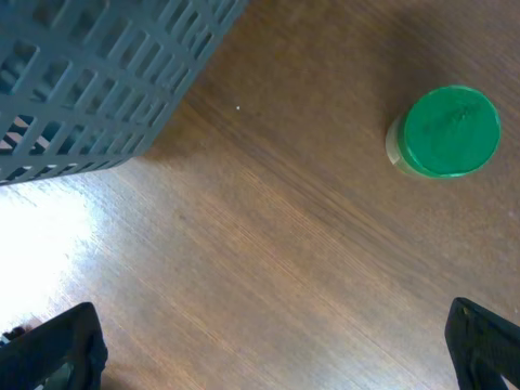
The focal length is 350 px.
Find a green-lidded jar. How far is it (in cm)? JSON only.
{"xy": [442, 139], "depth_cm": 25.3}
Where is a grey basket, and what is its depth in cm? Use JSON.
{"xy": [64, 75], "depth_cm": 18.3}
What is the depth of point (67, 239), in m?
0.397
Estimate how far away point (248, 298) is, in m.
0.368
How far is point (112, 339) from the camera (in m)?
0.394
